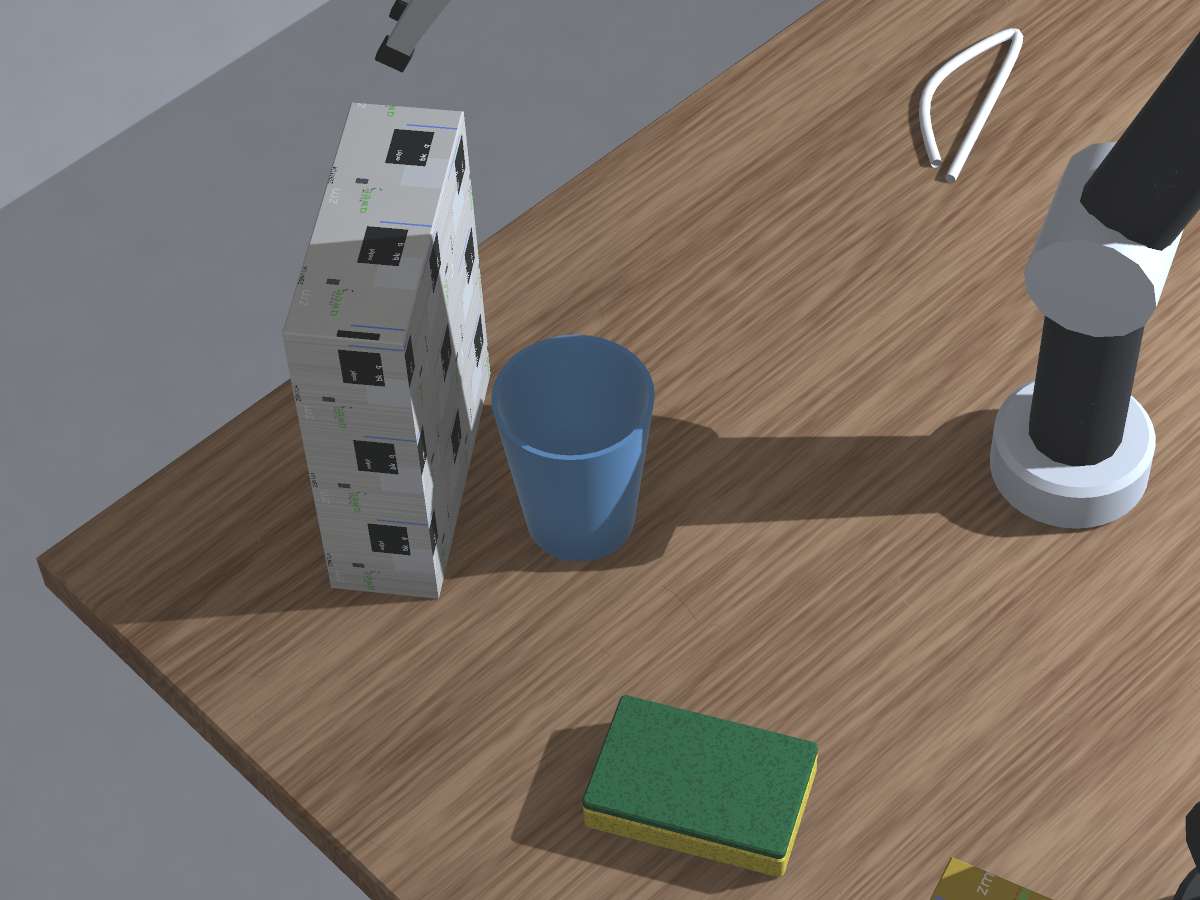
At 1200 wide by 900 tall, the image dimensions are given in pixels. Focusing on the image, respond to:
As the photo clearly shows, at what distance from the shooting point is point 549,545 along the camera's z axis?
4.596 feet

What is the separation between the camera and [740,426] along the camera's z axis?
146.2cm

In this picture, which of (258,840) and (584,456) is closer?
(584,456)

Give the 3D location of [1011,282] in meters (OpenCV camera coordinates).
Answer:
(0.242, -0.098, 1.523)

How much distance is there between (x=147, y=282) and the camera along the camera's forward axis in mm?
2594

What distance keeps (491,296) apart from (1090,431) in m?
0.370

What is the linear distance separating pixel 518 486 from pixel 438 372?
83 millimetres

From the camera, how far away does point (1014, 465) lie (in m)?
1.396

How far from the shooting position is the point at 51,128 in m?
2.737

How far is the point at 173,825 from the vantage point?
86.59 inches

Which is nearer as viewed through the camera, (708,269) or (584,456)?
(584,456)

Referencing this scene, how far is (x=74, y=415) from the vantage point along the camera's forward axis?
2.488 metres

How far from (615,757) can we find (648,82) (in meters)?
1.551

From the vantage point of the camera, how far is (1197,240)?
1539 mm

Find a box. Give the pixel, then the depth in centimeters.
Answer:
(390, 348), 123.5 centimeters

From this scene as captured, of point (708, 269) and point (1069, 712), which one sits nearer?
point (1069, 712)

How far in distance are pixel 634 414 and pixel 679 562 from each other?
87 millimetres

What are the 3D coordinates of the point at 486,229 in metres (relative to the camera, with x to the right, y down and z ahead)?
(-0.115, -0.223, 2.624)
